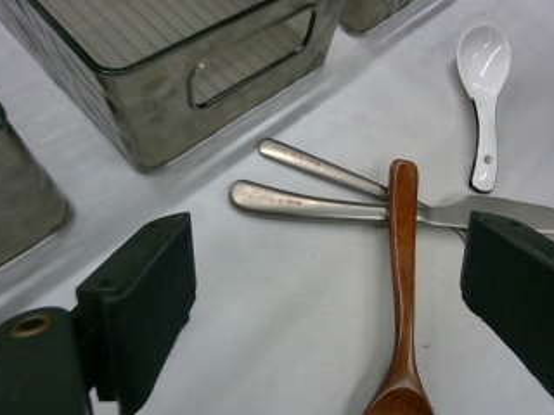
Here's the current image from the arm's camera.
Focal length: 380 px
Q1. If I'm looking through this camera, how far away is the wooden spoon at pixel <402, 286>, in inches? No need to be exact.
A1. Estimated at 7 inches.

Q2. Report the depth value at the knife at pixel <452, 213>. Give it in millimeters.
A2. 212 millimeters from the camera.

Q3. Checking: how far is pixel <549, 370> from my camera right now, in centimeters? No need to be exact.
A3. Approximately 7 centimeters.

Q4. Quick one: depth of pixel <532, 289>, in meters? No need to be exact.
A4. About 0.07 meters from the camera.

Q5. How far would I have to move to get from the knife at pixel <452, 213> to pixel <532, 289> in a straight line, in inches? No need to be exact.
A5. Looks like 6 inches.

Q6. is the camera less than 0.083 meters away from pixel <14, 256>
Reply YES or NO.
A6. NO

